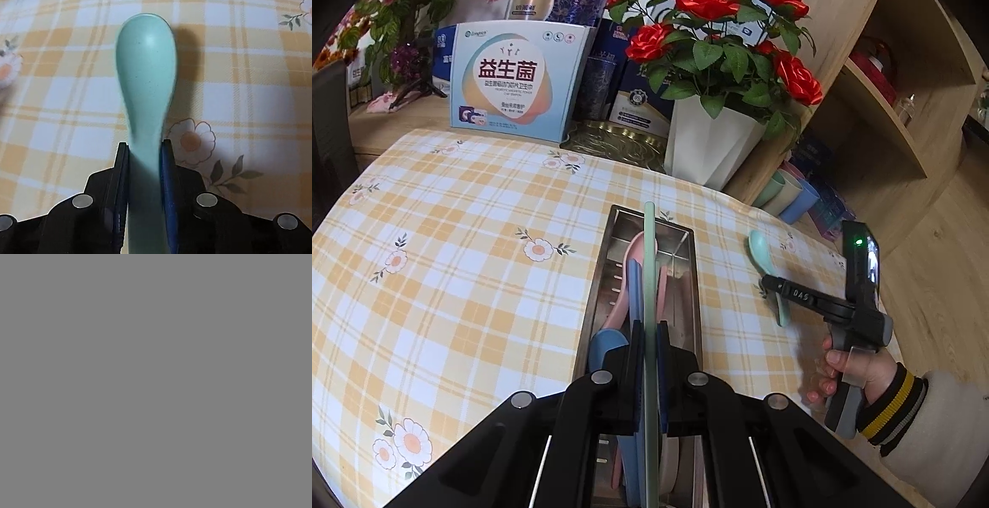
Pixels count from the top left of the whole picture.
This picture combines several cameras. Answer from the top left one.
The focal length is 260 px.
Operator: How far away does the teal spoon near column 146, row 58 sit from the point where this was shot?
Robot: 5.8in.
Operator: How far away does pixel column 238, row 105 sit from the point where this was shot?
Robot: 5.8in.
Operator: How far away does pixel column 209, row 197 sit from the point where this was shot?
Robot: 3.3in.
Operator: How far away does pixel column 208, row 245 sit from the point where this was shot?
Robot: 2.8in.
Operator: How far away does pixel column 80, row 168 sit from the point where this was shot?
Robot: 5.6in.
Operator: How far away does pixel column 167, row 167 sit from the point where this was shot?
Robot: 4.0in.
